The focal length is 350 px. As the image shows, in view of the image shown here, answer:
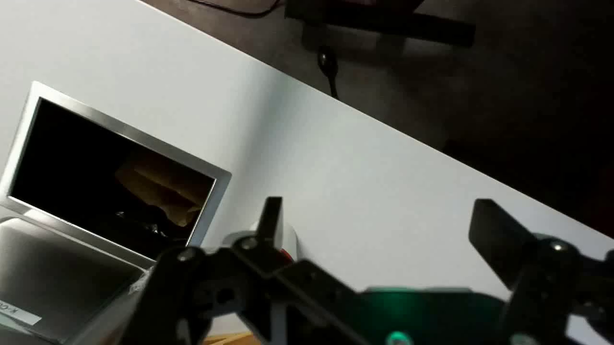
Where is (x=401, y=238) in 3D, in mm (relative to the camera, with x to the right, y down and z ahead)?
(132, 93, 505)

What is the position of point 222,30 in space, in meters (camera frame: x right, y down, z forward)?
(-0.318, -0.529, 1.295)

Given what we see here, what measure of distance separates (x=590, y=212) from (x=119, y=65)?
1.584 m

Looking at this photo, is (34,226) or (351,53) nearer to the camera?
(34,226)

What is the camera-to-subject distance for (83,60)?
0.467 m

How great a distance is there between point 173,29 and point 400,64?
1.011 meters

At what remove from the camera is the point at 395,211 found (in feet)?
1.632

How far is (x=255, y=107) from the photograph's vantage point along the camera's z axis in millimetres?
472

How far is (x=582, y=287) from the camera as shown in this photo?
11.0 cm

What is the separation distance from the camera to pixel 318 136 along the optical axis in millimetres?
478

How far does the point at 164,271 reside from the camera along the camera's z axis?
0.100m

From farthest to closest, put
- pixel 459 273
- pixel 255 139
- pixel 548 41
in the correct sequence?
pixel 548 41 > pixel 459 273 > pixel 255 139

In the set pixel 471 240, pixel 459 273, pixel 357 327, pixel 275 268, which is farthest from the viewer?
pixel 459 273

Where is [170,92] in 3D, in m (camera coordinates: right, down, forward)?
(-0.186, -0.109, 0.472)

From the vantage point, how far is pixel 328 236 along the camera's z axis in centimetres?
50.7

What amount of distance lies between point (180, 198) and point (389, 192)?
294 millimetres

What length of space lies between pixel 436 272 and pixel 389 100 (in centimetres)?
92.3

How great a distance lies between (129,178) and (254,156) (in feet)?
0.586

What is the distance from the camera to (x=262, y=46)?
1.301 metres

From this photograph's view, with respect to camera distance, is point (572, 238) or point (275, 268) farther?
point (572, 238)

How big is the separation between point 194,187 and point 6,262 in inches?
11.04

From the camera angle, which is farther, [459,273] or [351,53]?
[351,53]

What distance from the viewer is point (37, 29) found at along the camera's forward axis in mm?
462
